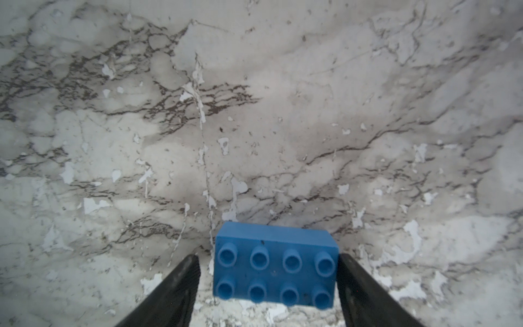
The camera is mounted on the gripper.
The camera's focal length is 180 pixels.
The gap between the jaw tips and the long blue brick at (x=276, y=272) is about 0.3 inches.
